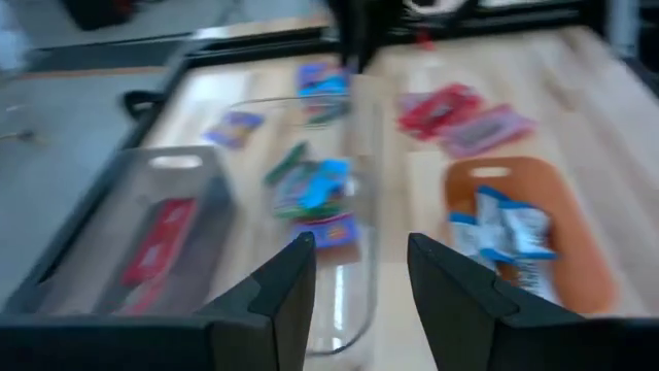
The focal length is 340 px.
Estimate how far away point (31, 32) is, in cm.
370.1
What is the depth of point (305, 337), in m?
0.088
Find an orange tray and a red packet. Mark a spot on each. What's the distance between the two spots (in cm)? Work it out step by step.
Orange tray: pixel (522, 176), depth ≈ 32.6 cm
Red packet: pixel (499, 124), depth ≈ 42.4 cm
Difference across the image ≈ 7.6 cm
Depth difference = 42.4 - 32.6 = 9.8 cm
Straight-line distance = √(difference across the image² + depth difference²) = √(7.6² + 9.8²) = 12.4 cm
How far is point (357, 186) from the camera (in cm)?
40.3
